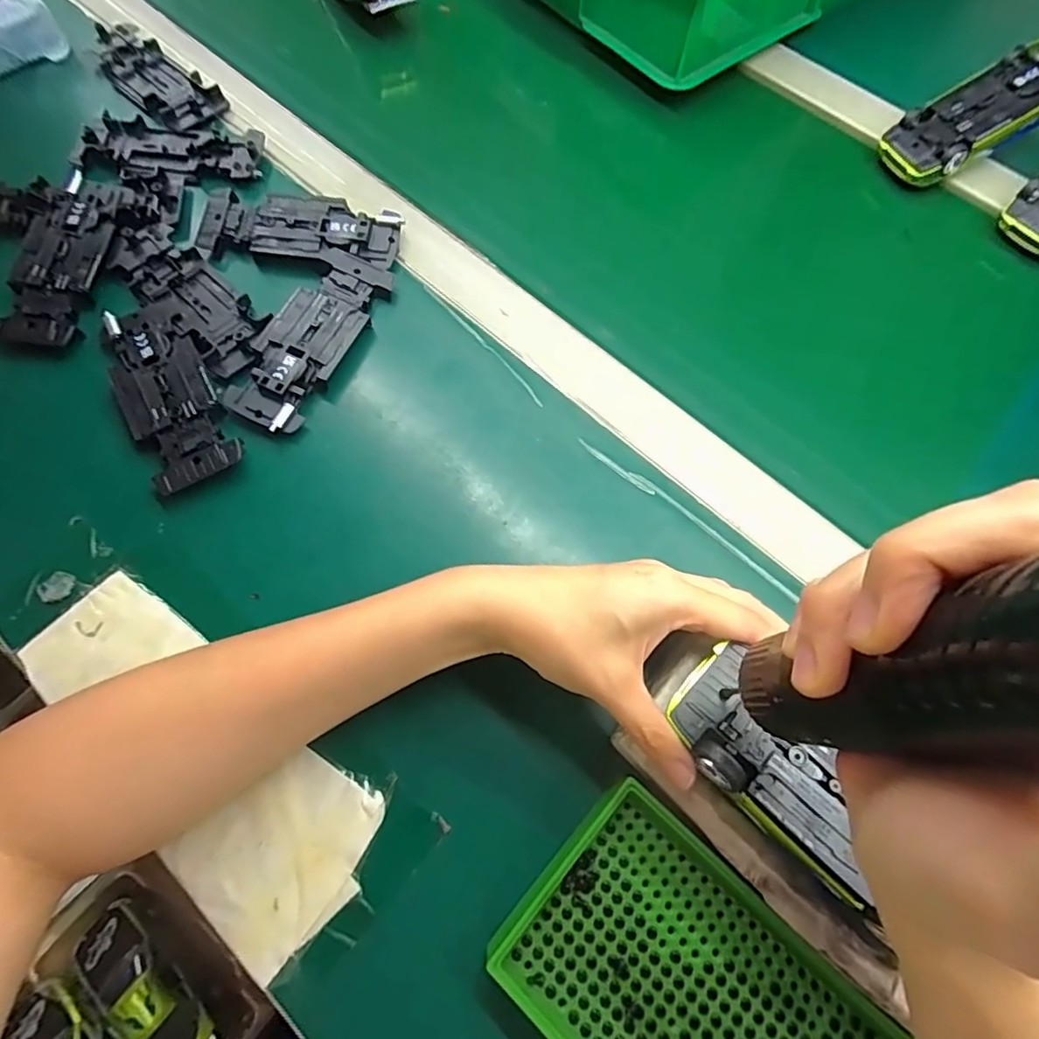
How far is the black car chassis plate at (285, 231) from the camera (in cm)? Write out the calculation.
Opposite edges: (199, 222), (399, 238)
Actual span ≈ 12.9 cm
Apparent span = sqrt((399 - 199)^2 + (238 - 222)^2) = 201 px
Focal length ≈ 570 px
Distance from the camera = focal length * actual span / apparent span = 570 * 12.9 / 201 = 36.6 cm
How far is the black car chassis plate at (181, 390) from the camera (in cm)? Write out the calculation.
Opposite edges: (130, 313), (203, 481)
Actual span ≈ 10.1 cm
Apparent span = sqrt((203 - 130)^2 + (481 - 313)^2) = 183 px
Distance from the camera = focal length * actual span / apparent span = 570 * 10.1 / 183 = 31.5 cm
